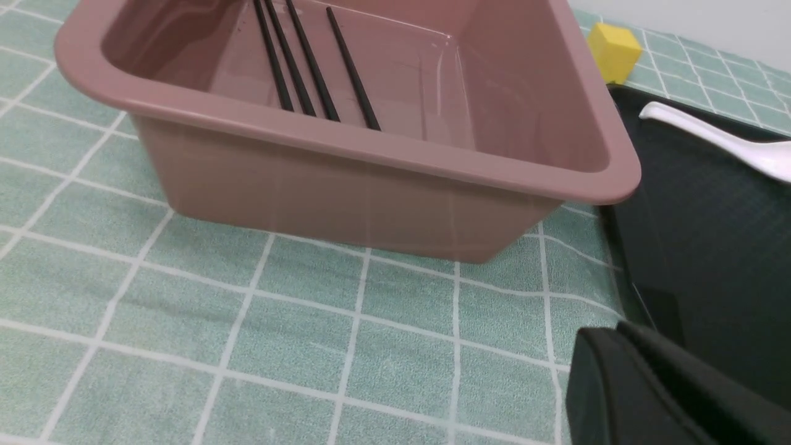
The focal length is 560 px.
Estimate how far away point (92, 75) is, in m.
0.177
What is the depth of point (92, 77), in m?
0.176
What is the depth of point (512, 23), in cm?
35.6
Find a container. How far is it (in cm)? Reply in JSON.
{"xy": [501, 143], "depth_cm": 32.4}
